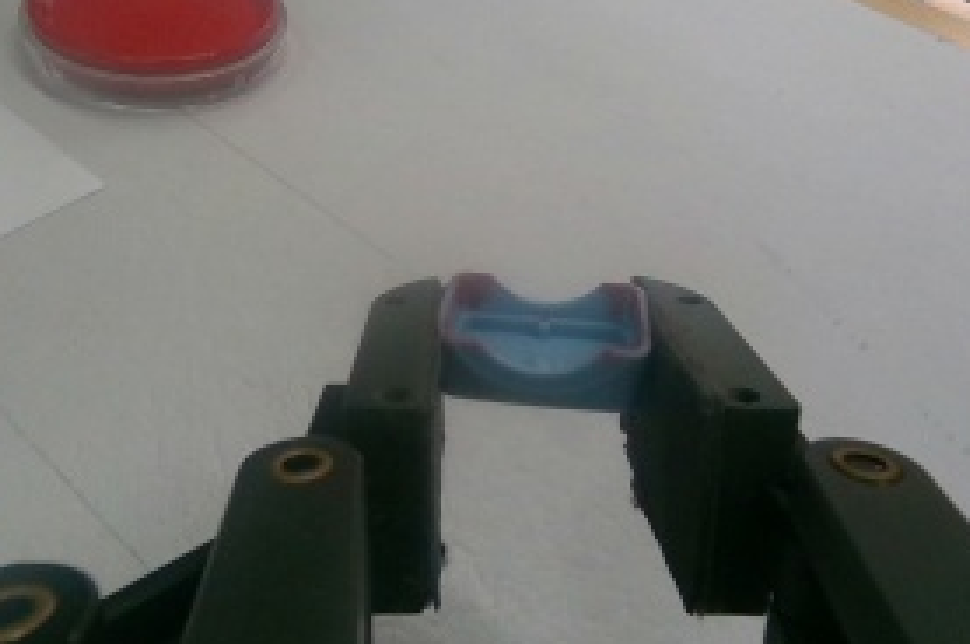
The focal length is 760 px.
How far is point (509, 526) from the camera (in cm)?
15.4
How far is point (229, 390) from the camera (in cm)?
16.6
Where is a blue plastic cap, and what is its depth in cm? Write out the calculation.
Pixel: (544, 341)
Opposite edges: (441, 335), (651, 350)
Span in pixels = √((651 - 441)² + (350 - 335)²) = 211 px
Physical span ≈ 2.3 cm
Distance from the camera = focal length · physical span / span in pixels = 760 · 2.3 / 211 = 8.3 cm
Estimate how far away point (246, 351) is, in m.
0.17
